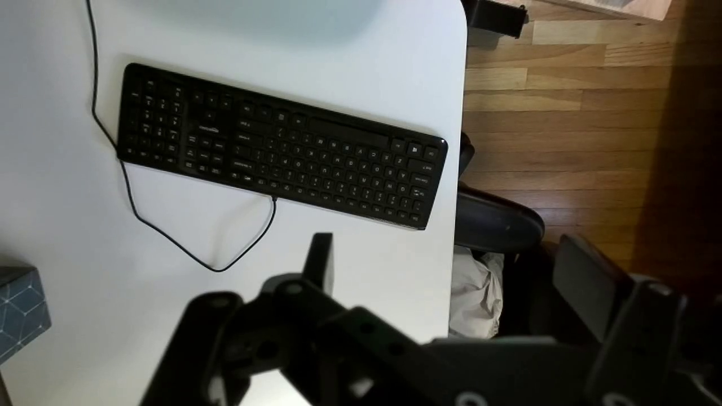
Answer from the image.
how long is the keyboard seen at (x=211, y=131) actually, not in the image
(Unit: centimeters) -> Roughly 45.0 cm at its longest.
